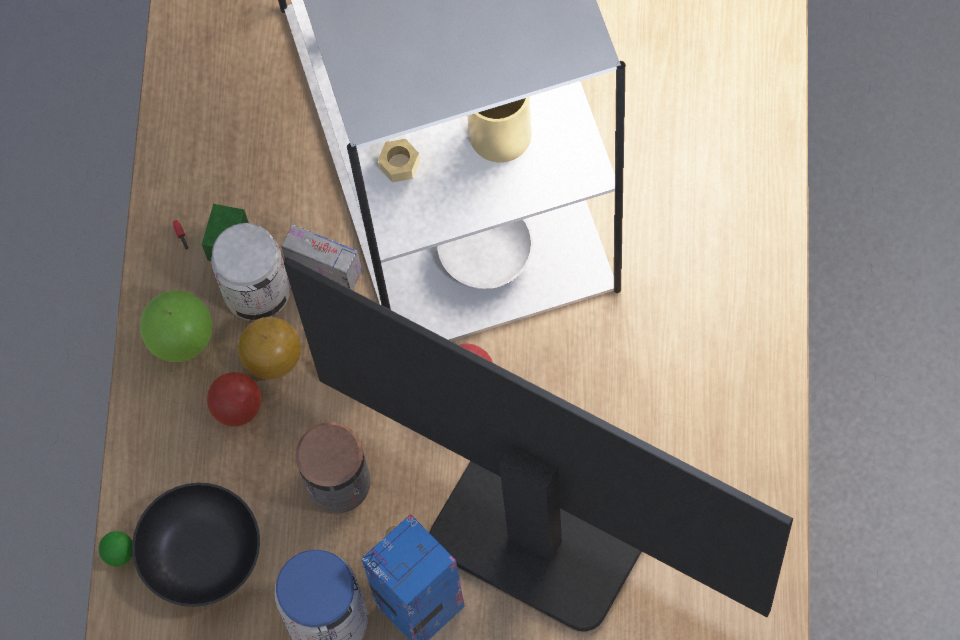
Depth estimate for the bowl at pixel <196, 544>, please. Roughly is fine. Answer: approximately 2.9 meters
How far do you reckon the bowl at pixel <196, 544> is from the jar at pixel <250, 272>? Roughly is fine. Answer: approximately 0.3 meters
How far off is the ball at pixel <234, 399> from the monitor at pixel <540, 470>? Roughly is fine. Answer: approximately 0.4 meters
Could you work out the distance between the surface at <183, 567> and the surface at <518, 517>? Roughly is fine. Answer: approximately 0.4 meters
